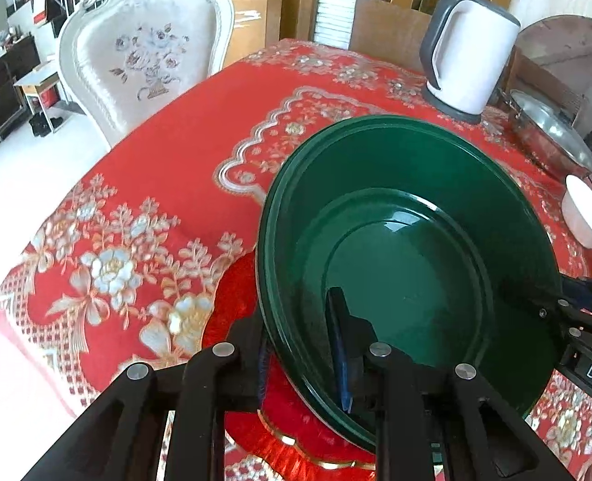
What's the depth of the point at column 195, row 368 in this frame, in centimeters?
7.1 cm
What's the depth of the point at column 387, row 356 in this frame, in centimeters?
7.6 cm
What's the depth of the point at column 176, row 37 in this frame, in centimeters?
54.4 cm
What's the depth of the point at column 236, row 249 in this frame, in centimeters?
24.7 cm
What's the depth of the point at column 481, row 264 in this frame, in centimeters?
16.3 cm
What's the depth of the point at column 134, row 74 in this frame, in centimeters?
54.2 cm
